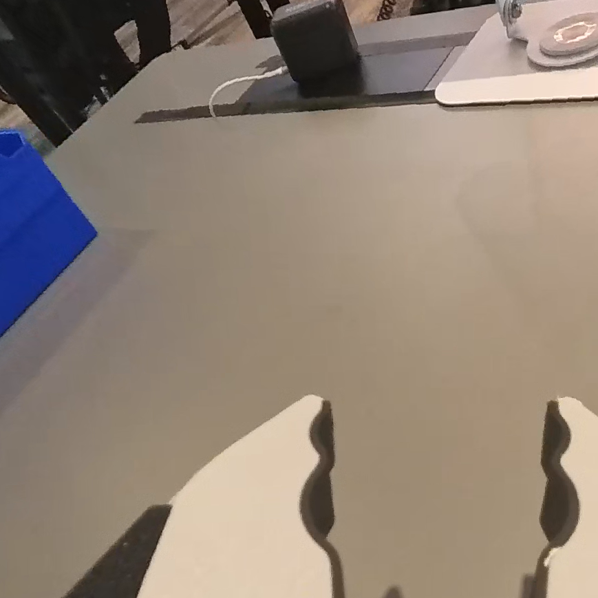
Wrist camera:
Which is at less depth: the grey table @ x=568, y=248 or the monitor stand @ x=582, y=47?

the grey table

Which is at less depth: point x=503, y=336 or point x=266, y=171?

point x=503, y=336

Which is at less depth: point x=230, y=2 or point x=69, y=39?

point x=69, y=39

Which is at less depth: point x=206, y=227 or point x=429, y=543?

point x=429, y=543

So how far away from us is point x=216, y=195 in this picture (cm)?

61.3cm

